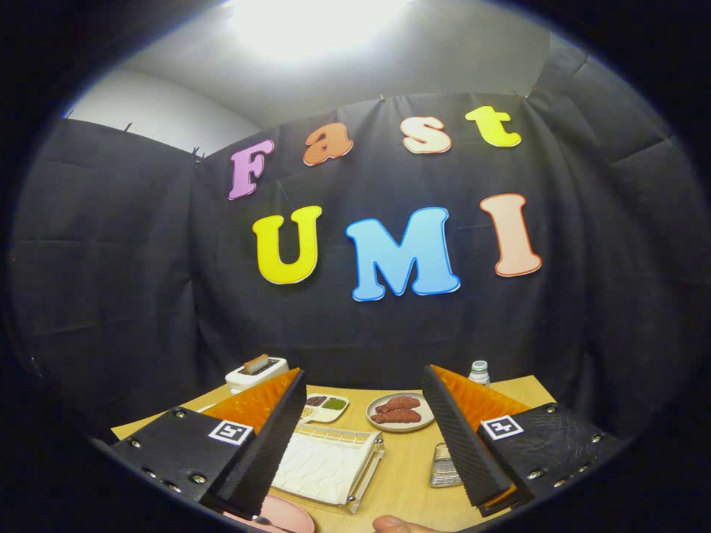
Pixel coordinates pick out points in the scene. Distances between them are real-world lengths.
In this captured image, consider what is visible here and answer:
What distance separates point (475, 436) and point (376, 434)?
1.368ft

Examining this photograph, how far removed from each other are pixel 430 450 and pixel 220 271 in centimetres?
107.2

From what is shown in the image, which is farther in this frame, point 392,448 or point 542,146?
point 542,146

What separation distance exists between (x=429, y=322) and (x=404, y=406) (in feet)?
0.995

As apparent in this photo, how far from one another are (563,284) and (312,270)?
0.872 metres

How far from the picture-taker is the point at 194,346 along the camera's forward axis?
0.942m

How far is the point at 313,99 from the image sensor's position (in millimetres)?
1690

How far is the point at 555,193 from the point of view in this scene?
599mm

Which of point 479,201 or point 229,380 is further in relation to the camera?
point 479,201

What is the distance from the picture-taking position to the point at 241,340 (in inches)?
35.87

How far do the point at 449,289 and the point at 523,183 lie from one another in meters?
0.511

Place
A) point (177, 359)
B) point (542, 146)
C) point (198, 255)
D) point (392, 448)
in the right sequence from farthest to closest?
point (198, 255), point (177, 359), point (542, 146), point (392, 448)

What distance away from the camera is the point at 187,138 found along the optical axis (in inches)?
47.81

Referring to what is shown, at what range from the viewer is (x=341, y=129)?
0.870 metres

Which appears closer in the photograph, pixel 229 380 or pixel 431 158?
pixel 229 380

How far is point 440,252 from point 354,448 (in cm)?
66.5

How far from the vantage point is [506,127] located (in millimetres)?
661

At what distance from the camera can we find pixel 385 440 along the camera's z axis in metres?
0.418

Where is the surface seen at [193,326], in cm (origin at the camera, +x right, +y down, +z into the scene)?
(-80.3, 32.4, 97.2)

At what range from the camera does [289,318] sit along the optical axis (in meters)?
0.849

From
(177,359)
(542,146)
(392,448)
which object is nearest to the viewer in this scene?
(392,448)

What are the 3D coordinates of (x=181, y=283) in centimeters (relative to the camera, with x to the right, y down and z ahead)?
(-84.2, 8.4, 95.0)

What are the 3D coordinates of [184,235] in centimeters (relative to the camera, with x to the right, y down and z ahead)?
(-86.3, -19.2, 99.9)
